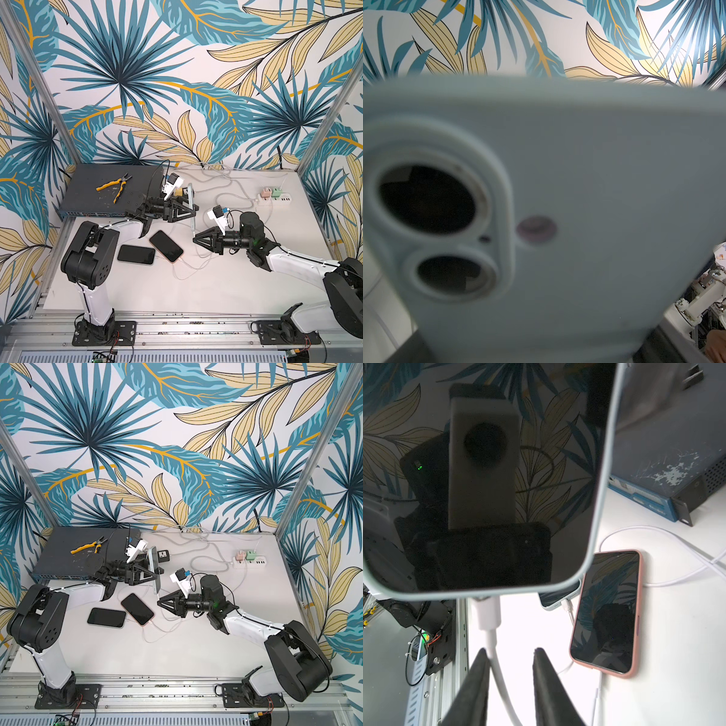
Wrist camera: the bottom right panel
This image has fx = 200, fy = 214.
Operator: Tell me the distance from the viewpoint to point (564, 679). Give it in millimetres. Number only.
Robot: 261
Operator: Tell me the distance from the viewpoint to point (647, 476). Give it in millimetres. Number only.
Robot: 335
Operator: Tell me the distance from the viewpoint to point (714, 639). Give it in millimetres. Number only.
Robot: 223
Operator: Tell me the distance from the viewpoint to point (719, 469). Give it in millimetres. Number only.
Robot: 294
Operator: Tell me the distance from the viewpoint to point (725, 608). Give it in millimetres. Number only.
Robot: 233
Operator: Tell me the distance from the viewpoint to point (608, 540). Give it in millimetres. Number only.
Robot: 358
